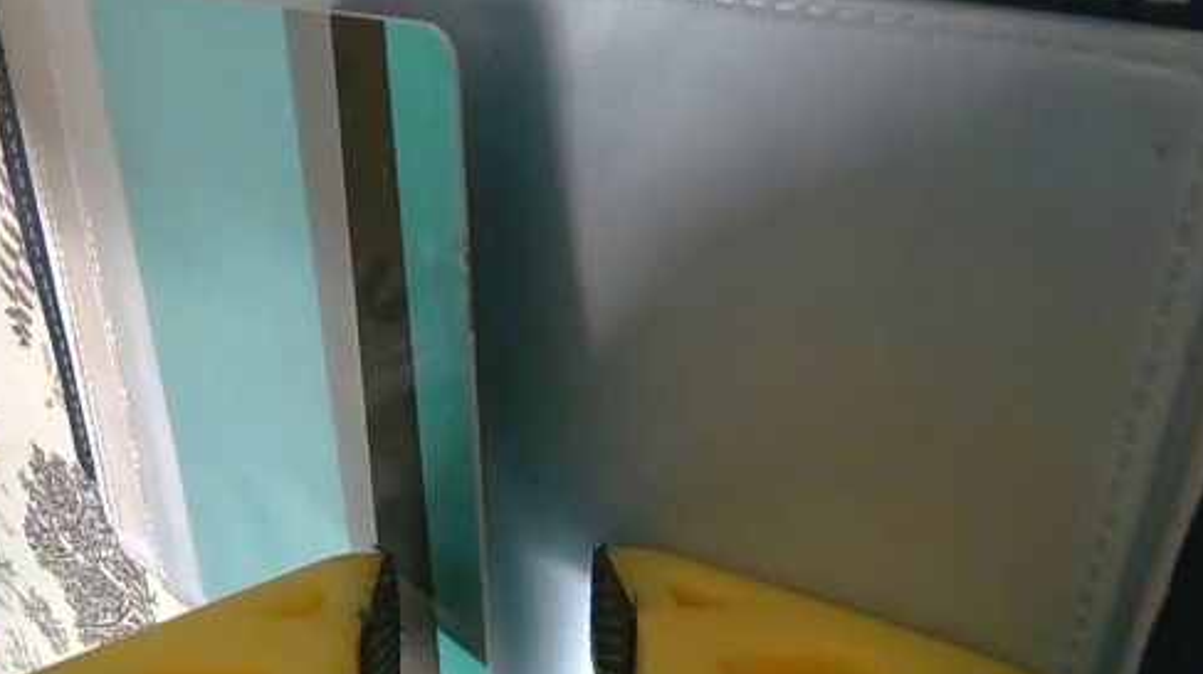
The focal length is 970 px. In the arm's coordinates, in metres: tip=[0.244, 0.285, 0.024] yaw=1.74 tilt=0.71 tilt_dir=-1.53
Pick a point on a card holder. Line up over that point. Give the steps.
Card holder: pixel (860, 275)
Where the gripper would land: (558, 543)
Error right in the picture: about 0.027 m
Error up in the picture: about 0.038 m
Picture right, in the arm's axes = (cos(yaw), sin(yaw)) = (cos(1.74), sin(1.74)) = (-0.168, 0.986)
Picture up, in the arm's axes = (-sin(yaw), cos(yaw)) = (-0.986, -0.168)
Move = error right * picture right + error up * picture up = 0.027 * (-0.168, 0.986) + 0.038 * (-0.986, -0.168) = (-0.042, 0.020) m
Target = tip + move = (0.244, 0.285) + (-0.042, 0.020) = (0.202, 0.305) m
Distance to move = sqrt((-0.042)^2 + 0.020^2) = 0.047 m
Lined up before the move (within 0.02 m)? 0.047 >= 0.02, so no
